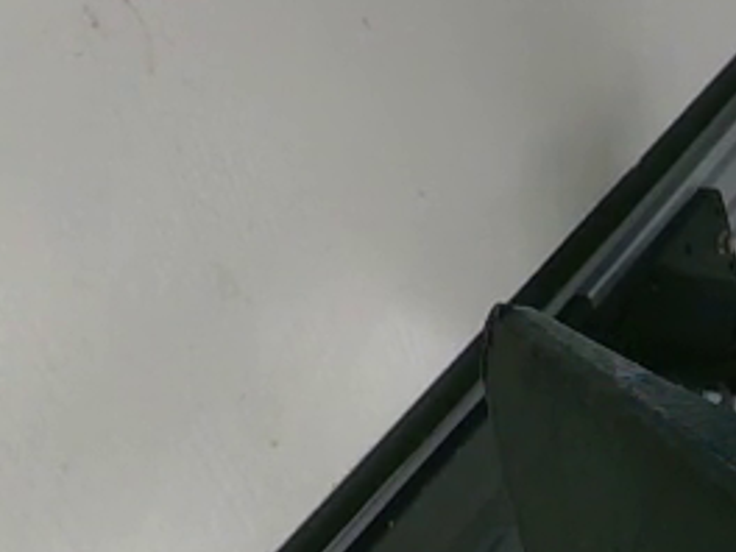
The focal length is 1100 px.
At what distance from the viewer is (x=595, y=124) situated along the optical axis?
61.5 cm

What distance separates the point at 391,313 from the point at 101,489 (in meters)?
0.165

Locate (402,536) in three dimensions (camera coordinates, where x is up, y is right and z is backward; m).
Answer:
(-0.120, 0.014, -0.525)

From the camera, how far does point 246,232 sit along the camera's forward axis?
0.436 m

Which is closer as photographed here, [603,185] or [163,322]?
[163,322]

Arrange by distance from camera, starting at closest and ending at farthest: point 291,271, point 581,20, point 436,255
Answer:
point 291,271, point 436,255, point 581,20

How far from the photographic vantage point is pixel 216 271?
42.7 centimetres

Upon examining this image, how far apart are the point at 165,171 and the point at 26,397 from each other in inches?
3.85

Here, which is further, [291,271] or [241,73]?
[291,271]

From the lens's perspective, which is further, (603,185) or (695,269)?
(695,269)

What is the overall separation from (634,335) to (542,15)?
18.2cm

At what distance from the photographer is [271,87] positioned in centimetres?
43.8

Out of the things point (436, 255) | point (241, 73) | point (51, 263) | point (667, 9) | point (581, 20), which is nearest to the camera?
point (51, 263)

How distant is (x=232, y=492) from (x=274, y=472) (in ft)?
0.077

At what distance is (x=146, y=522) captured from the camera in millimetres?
414

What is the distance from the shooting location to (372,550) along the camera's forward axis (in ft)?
1.681

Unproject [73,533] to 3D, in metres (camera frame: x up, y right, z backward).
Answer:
(-0.094, -0.106, -0.390)

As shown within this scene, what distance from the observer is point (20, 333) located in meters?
0.364

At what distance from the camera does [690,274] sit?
641 mm

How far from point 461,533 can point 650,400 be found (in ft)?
1.503

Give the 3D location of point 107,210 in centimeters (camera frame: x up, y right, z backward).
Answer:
(2.3, -9.3, -38.5)

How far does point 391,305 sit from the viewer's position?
1.662 feet

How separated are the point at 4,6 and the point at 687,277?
0.420m
